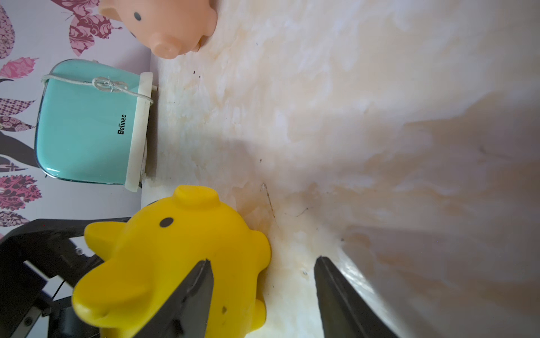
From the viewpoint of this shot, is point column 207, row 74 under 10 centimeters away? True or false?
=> false
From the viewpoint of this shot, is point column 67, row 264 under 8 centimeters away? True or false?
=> false
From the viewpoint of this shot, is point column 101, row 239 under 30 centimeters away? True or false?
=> true
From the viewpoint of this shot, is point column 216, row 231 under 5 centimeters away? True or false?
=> false
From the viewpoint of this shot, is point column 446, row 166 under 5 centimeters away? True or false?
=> false
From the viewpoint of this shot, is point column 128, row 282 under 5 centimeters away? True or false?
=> false
